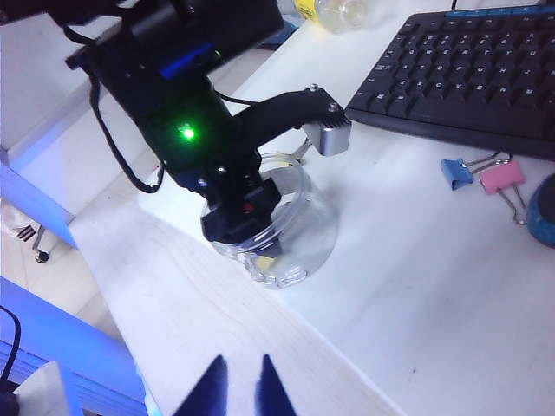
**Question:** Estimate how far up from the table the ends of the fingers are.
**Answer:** 17.6 cm

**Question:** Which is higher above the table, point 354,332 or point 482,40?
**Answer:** Point 482,40

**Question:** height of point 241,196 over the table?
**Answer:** 10.4 cm

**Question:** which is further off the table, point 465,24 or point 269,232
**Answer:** Point 269,232

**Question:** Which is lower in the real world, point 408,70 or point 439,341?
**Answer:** Point 439,341

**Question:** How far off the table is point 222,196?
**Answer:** 11.0 cm

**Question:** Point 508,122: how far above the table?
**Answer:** 2.1 cm

